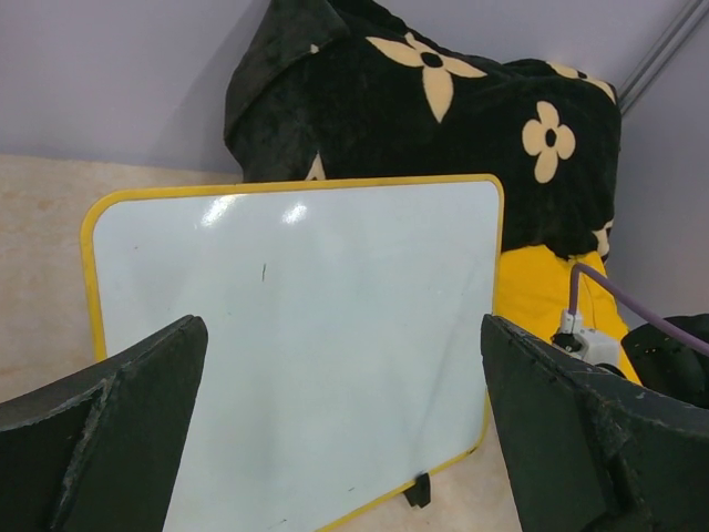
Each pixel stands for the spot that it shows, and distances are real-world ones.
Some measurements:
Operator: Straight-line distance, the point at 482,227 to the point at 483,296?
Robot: About 6.6 cm.
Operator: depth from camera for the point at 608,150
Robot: Approximately 71.9 cm.
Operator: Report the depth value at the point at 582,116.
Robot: Approximately 68.5 cm.
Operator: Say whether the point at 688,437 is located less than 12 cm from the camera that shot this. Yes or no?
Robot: Yes.
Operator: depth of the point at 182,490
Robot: Around 29.8 cm.
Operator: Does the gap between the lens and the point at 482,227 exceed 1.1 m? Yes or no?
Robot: No.
